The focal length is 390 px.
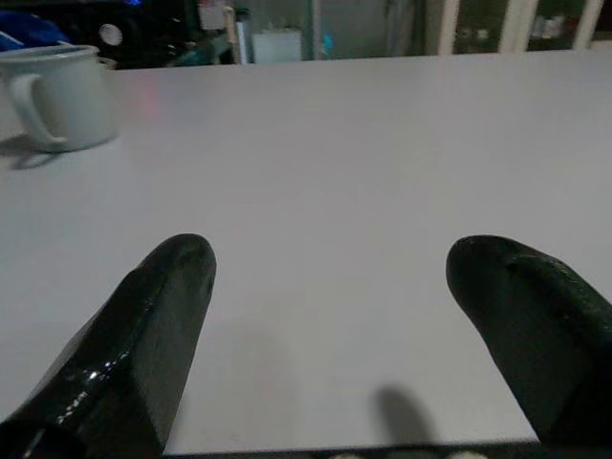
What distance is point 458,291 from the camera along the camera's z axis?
4.03 inches

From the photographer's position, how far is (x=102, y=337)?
0.199 ft

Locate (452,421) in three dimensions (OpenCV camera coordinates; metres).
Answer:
(0.048, 0.064, 0.125)

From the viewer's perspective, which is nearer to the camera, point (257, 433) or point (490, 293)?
point (490, 293)

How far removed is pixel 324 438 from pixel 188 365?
61mm

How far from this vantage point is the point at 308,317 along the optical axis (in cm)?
16.6

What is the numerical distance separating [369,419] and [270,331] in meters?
0.053

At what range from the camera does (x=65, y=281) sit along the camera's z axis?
193 mm

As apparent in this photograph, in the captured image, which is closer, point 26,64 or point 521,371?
point 521,371

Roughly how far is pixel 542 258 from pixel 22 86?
0.390m

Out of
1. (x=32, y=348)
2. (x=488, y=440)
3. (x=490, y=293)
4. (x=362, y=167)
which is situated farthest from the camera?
(x=362, y=167)

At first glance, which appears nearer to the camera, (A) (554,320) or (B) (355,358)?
(A) (554,320)

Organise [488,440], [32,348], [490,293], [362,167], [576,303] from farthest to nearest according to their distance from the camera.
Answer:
[362,167]
[32,348]
[488,440]
[490,293]
[576,303]

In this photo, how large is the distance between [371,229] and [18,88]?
0.311 meters

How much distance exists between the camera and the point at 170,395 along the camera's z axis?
0.240 ft

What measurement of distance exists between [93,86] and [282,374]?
325mm

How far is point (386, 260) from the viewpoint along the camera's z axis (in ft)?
0.650

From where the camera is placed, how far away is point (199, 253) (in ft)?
0.304

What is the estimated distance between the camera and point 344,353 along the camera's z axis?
0.149m

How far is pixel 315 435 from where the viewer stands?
12.4cm

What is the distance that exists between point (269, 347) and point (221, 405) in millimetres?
29

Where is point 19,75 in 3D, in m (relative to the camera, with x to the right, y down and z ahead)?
(-0.237, -0.123, 0.322)

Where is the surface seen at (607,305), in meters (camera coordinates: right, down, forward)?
(0.052, 0.014, 0.066)
